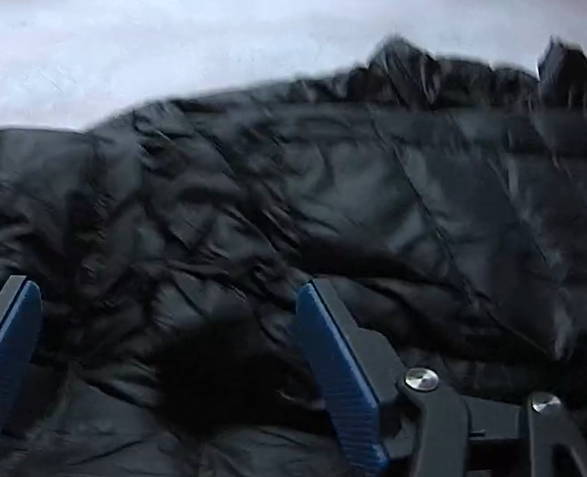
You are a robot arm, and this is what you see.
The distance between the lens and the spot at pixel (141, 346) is 14.8 centimetres.
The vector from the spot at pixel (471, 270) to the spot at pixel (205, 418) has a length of 10.1 centimetres.
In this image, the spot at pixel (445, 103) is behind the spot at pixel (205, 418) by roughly 11.5 centimetres.
